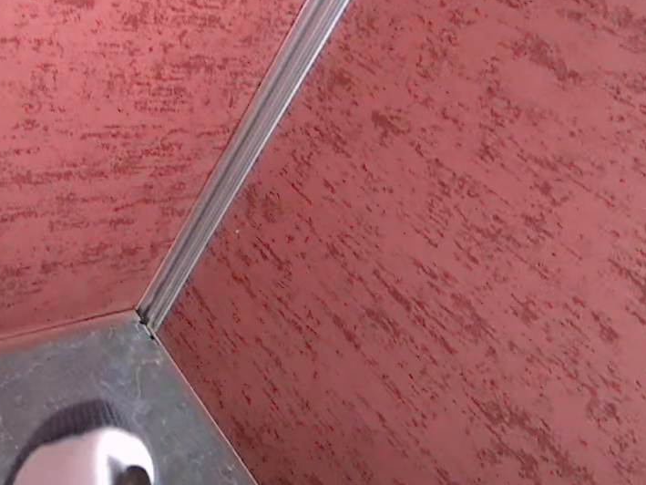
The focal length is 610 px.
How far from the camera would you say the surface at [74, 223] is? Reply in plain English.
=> Relative to the camera, the surface at [74, 223] sits at a depth of 72.1 cm.
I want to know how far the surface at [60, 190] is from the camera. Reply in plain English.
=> The distance between the lens and the surface at [60, 190] is 65.9 cm.
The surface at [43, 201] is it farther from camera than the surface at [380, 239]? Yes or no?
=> no
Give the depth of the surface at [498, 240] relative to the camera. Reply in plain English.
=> The estimated depth of the surface at [498, 240] from the camera is 73.7 cm.
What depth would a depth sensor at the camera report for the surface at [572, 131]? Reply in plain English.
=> Relative to the camera, the surface at [572, 131] sits at a depth of 69.2 cm.
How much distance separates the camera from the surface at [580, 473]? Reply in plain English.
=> The distance between the lens and the surface at [580, 473] is 73.2 cm.
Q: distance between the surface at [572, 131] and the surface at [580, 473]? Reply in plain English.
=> Going straight from the surface at [572, 131] to the surface at [580, 473] covers 30.5 cm.
